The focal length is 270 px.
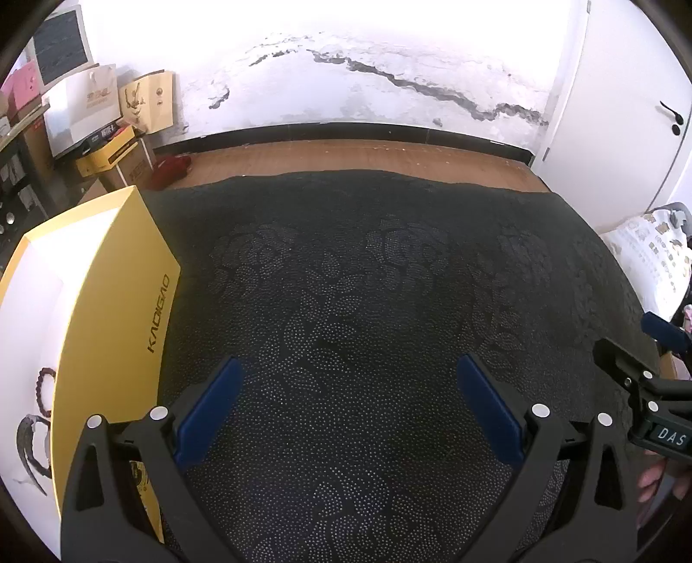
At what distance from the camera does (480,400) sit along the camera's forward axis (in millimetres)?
84

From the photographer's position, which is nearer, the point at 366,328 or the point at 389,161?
the point at 366,328

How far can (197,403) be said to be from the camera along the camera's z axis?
0.073m

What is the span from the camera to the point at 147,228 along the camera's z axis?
0.559ft

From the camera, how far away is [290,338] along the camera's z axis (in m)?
0.203

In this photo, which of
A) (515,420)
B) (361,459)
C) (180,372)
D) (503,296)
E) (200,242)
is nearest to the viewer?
(515,420)

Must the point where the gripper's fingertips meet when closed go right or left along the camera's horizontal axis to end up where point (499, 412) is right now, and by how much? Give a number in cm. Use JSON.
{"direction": "right", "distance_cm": 5.1}

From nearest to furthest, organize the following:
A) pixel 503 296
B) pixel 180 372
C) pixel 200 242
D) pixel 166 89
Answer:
pixel 180 372 → pixel 503 296 → pixel 200 242 → pixel 166 89

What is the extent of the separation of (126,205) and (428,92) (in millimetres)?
1504

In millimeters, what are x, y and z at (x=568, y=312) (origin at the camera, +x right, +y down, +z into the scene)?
(257, 37, 224)

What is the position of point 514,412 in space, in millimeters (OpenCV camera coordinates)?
(53, 42, 64)

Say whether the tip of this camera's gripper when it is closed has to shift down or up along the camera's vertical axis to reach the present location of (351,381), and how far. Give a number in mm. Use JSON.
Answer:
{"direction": "down", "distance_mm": 40}

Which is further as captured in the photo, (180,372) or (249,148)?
(249,148)

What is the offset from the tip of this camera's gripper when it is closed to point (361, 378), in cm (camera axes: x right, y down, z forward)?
(1.1, 3.8, 5.6)

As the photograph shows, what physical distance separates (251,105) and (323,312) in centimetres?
140.8

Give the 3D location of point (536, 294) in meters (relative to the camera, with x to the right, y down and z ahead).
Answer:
(0.209, 0.015, 0.237)

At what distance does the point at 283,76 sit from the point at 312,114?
27.7 centimetres

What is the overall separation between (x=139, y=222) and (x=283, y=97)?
133.3 cm

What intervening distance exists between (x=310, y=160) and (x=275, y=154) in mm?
204

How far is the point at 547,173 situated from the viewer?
4.080 feet

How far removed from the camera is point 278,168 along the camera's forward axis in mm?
1154

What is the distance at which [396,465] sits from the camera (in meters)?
0.148

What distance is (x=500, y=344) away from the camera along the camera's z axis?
0.669 feet

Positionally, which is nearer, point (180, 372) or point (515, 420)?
point (515, 420)

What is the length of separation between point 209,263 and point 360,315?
159 millimetres

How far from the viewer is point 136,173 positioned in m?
0.933

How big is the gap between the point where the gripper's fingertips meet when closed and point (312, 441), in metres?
0.083
